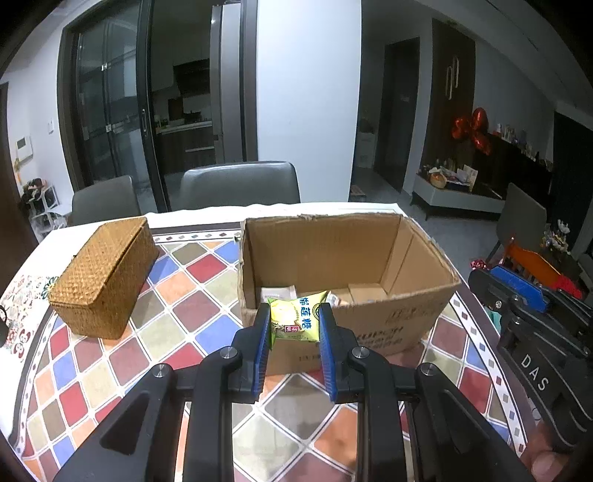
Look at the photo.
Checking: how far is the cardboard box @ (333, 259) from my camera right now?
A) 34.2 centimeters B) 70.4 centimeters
A
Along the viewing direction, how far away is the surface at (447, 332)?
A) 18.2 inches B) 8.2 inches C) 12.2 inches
C
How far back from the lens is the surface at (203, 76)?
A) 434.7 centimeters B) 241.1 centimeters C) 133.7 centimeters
B
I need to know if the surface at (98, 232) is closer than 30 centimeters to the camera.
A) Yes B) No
B
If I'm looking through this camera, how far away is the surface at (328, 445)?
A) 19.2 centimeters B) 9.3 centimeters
A
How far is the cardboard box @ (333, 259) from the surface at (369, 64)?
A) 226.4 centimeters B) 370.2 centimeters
B
